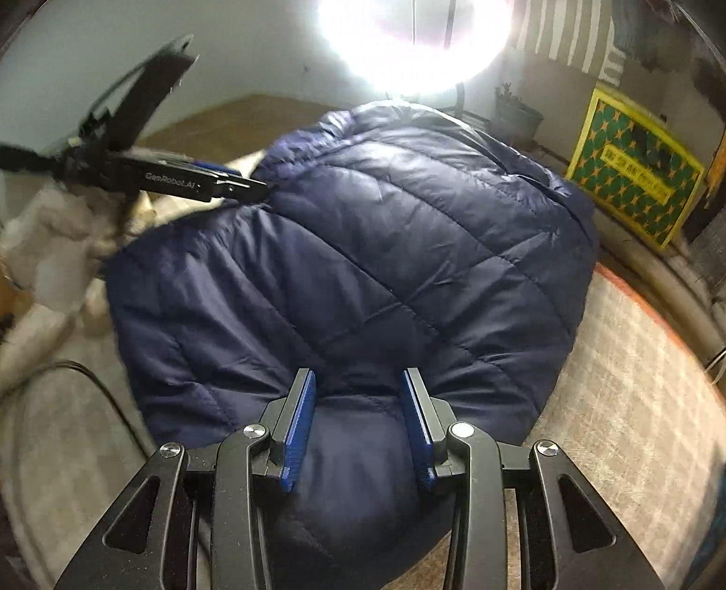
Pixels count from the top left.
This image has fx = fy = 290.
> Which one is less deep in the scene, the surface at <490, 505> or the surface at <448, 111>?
It looks like the surface at <490, 505> is nearer.
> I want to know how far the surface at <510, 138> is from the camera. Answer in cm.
Depth: 65.7 cm.
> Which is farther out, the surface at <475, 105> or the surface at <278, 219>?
The surface at <475, 105> is the farther one.
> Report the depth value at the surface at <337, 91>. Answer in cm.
It's 145.9 cm away.
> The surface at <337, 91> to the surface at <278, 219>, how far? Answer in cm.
I get 175.1 cm.
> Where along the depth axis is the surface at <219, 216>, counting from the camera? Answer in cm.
It's 19.3 cm away.
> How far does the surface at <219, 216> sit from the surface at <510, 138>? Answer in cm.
Roughly 80.1 cm.
